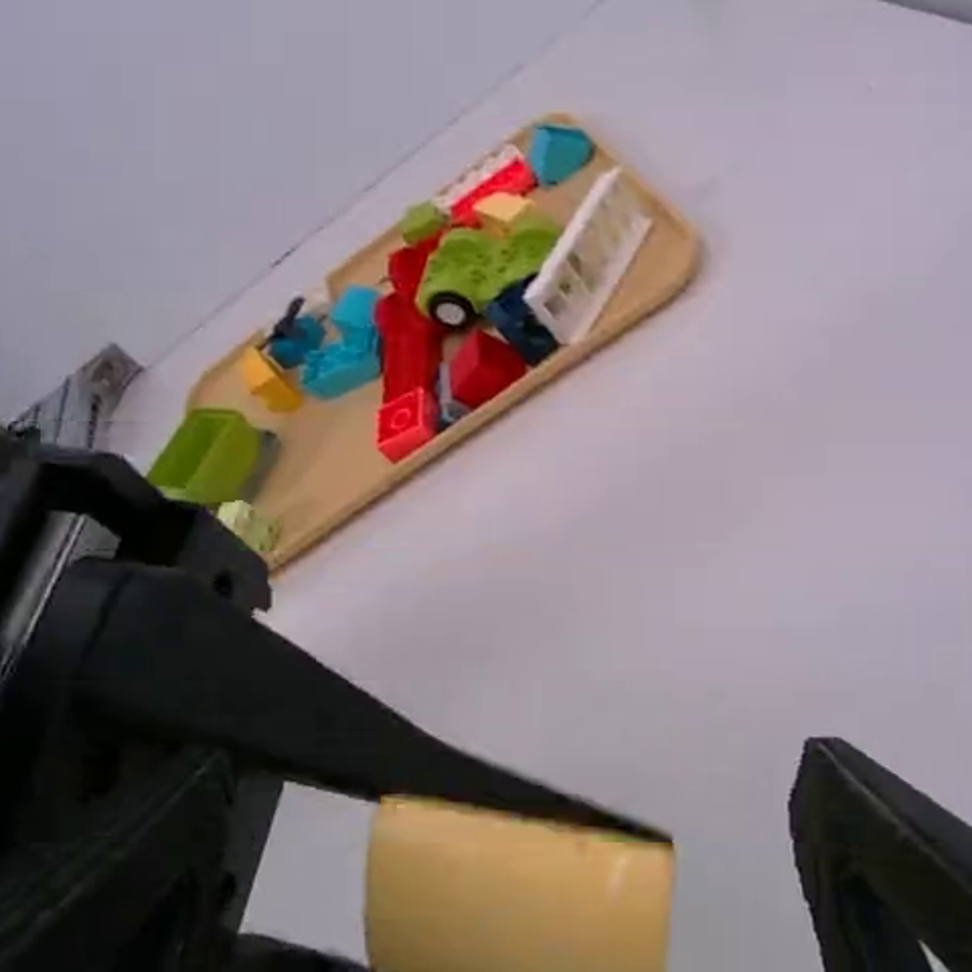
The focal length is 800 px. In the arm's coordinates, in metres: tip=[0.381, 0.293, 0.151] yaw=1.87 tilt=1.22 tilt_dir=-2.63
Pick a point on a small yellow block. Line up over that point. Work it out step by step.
Small yellow block: at (521, 892)
Spot straight below the gripper: (562, 814)
Gap right in the picture ≈ 0.002 m
Gap up in the picture ≈ -0.012 m
Picture right, in the arm's axes = (cos(yaw), sin(yaw)) = (cos(1.87), sin(1.87)) = (-0.295, 0.956)
Picture up, in the arm's axes = (-sin(yaw), cos(yaw)) = (-0.956, -0.295)
Move = gap right * picture right + gap up * picture up = 0.002 * (-0.295, 0.956) + (-0.012) * (-0.956, -0.295) = (0.011, 0.005) m
Goal = tip + move = (0.381, 0.293) + (0.011, 0.005) = (0.392, 0.298) m
Distance to move = sqrt(0.011^2 + 0.005^2) = 0.012 m
Lined up before the move (within 0.02 m)? 0.012 < 0.02, so yes
